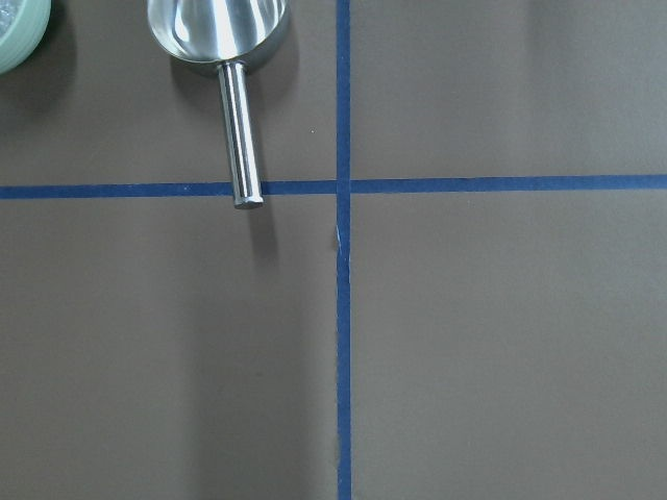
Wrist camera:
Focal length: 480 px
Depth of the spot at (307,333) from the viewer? 35.4 centimeters
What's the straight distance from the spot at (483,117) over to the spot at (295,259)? 17.0 centimeters
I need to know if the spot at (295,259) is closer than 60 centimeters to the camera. yep
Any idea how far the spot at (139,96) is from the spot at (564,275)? 33.9 centimeters
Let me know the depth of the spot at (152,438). 36.2 centimeters
